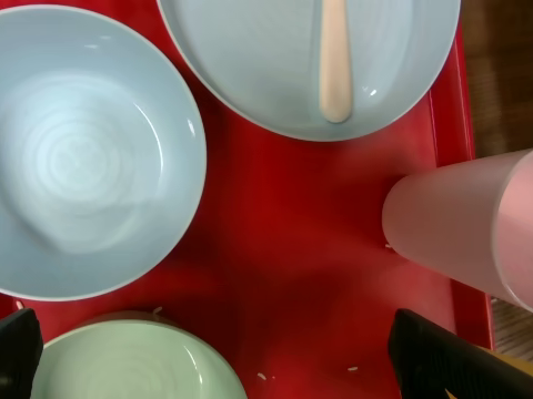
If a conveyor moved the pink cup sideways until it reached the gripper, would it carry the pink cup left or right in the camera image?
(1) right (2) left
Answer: 2
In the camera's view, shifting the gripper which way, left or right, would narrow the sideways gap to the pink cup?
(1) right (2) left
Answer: 1
